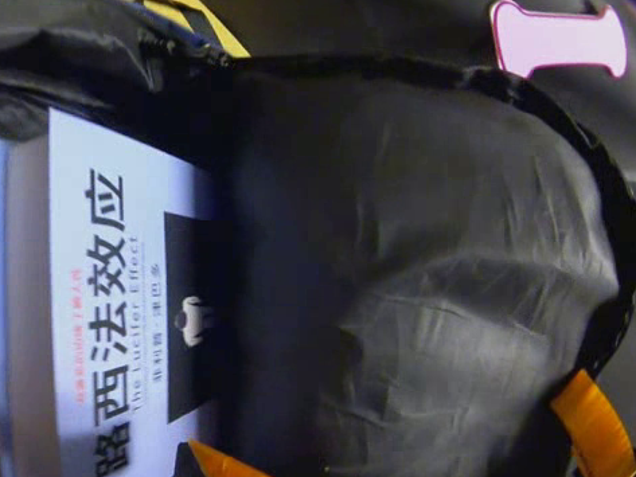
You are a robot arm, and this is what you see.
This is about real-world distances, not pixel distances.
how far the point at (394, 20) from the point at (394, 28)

~0.018 metres

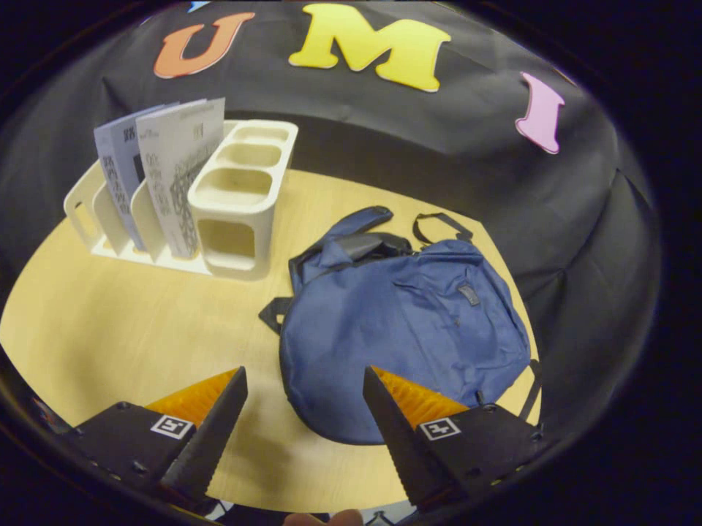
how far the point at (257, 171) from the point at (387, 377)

~0.314 metres

